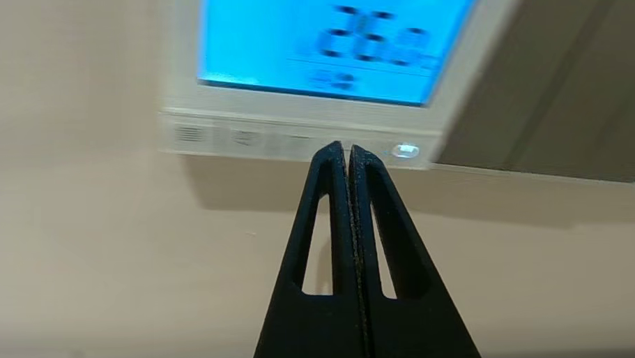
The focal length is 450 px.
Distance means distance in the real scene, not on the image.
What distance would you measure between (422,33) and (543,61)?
42mm

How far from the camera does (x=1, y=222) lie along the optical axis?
174 mm

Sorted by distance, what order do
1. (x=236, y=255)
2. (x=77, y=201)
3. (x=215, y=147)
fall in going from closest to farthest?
1. (x=215, y=147)
2. (x=77, y=201)
3. (x=236, y=255)

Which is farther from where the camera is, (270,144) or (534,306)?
(534,306)

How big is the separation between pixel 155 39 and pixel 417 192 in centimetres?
11.7

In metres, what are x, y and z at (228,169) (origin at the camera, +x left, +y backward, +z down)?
(0.033, -0.169, -0.003)

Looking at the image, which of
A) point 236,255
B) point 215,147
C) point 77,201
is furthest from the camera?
point 236,255

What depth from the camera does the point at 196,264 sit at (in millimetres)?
207

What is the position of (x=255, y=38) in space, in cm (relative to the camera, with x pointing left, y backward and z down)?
(1.6, -11.6, -3.6)

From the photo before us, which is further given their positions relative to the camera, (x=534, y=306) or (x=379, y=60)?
(x=534, y=306)

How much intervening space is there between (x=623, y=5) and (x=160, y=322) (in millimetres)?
237

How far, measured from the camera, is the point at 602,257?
0.245 m

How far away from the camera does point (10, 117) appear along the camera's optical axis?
142 mm

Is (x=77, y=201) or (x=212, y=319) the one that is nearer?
(x=77, y=201)

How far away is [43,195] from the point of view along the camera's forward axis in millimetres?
167

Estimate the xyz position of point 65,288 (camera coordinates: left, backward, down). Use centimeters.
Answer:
(11.8, -20.8, 5.1)

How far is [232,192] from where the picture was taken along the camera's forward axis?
6.97 inches

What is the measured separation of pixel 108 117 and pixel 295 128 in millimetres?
63

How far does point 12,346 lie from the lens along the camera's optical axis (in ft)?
0.781

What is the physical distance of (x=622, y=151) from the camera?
0.165 metres

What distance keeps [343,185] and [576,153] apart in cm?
10.2

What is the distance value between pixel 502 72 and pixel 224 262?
0.141 meters

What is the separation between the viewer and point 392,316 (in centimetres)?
7.9
